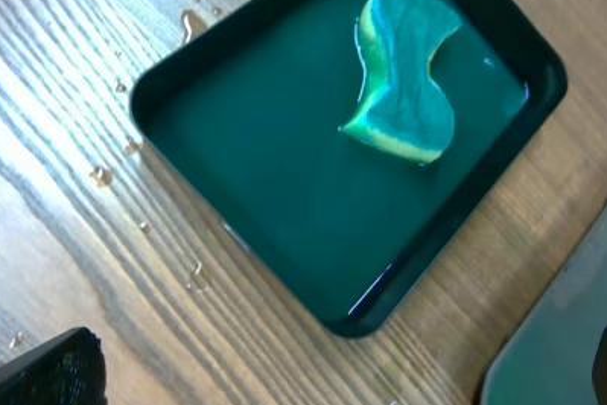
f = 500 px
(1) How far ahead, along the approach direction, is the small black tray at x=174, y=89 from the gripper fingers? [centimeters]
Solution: 20.9 cm.
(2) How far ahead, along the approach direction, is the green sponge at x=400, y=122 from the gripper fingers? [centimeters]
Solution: 22.9 cm.
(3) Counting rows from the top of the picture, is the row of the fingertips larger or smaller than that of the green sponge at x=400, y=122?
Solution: Larger.
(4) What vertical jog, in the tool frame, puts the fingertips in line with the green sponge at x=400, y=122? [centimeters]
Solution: Down 3.4 cm.
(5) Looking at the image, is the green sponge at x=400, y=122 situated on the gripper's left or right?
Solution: Right.
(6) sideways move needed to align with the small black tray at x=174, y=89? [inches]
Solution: Left 4.0 in.
